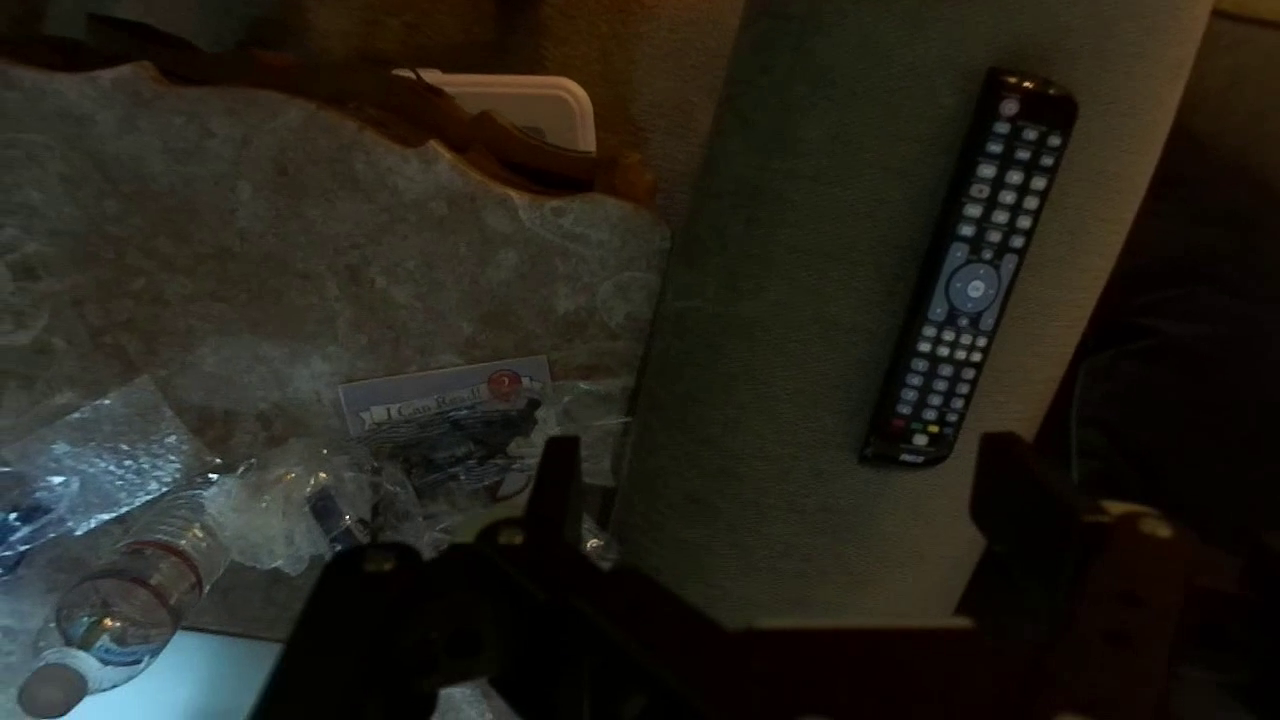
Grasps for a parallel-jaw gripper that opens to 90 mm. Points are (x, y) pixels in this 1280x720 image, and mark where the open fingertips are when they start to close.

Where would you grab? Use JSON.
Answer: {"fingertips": [[895, 275], [1023, 303]]}

